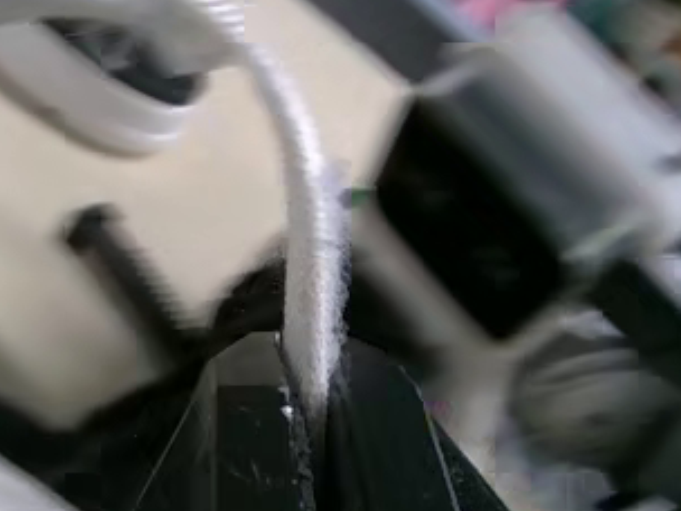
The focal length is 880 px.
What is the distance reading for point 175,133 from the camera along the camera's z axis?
1.084 feet

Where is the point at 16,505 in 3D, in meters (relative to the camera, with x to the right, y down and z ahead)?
(-0.049, 0.038, 0.127)

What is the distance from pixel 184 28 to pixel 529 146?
84 mm

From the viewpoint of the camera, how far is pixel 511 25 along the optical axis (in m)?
0.162

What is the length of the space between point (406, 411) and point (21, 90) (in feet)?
0.860

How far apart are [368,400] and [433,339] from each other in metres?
0.107

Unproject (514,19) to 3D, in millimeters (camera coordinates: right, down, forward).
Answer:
(30, -41, 163)

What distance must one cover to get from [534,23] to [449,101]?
2.3cm

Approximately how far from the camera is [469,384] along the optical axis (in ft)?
0.609

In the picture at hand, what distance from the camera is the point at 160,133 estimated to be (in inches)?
12.69

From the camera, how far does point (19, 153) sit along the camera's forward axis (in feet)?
0.893

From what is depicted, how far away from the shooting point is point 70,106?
0.304 m

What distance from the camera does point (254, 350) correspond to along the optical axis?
0.274 ft

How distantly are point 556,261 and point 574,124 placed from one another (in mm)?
22

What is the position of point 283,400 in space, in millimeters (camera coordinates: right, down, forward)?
(-5, 12, 76)

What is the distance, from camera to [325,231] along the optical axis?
0.085 meters

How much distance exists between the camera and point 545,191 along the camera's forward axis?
151mm
